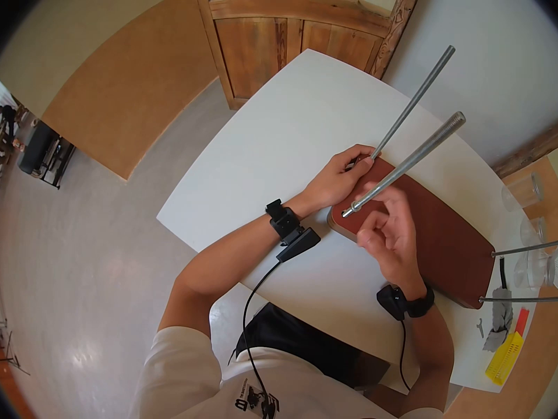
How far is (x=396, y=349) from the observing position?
0.317m

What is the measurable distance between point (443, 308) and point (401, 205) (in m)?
0.304

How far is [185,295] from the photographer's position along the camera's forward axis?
260 millimetres

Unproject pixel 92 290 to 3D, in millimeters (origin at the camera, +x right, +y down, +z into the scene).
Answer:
(-1337, 542, 1003)

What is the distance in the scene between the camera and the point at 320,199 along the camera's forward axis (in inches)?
11.87

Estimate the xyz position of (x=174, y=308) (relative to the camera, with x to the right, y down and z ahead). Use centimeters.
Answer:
(-14.2, 13.1, 24.2)

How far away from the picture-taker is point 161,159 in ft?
4.223

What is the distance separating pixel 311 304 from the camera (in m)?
0.331

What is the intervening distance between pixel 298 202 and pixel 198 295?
0.646 feet

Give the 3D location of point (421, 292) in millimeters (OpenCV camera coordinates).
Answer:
(204, 117, 240)

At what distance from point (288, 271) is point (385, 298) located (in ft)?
0.549

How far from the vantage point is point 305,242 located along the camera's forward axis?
324 mm

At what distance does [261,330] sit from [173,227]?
33.7cm

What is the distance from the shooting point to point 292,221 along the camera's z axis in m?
0.301

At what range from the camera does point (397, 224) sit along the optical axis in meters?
0.241

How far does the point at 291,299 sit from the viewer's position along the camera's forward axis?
13.03 inches

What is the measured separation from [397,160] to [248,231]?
0.328 metres

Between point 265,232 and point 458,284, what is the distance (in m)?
0.372
